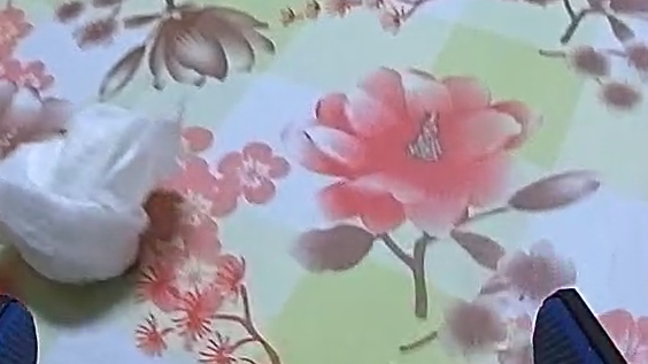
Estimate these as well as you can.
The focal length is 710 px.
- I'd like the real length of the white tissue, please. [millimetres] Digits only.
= 61
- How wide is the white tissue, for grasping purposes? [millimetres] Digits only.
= 43
